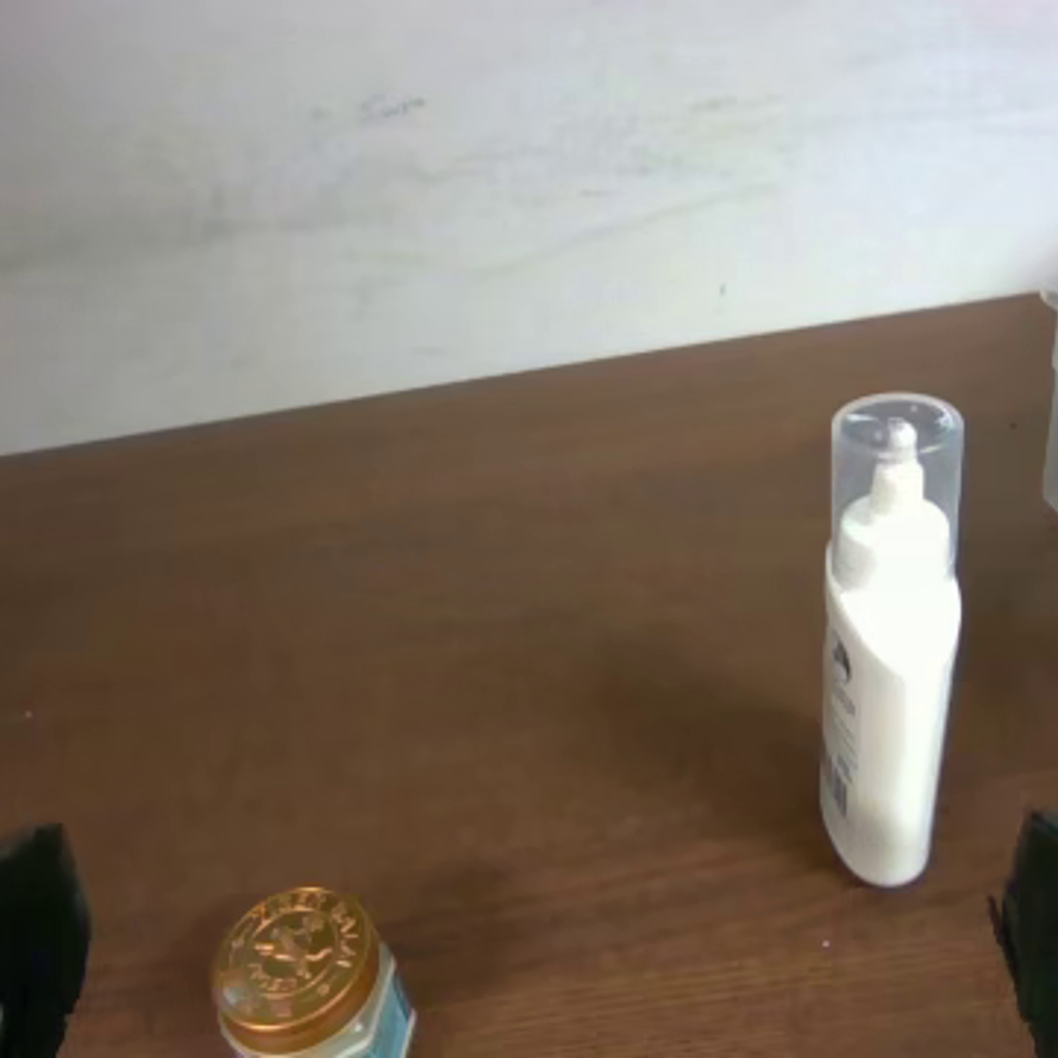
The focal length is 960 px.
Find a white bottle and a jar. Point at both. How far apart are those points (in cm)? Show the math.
White bottle: pixel (891, 598), depth ≈ 22.5 cm
Jar: pixel (304, 974), depth ≈ 22.0 cm
Gap across the image ≈ 16.3 cm
Depth gap = 22.5 - 22.0 = 0.5 cm
Distance = √(gap across the image² + depth gap²) = √(16.3² + 0.5²) = 16.3 cm
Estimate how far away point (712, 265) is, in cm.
60.2
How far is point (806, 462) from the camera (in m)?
0.484
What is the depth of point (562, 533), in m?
0.459
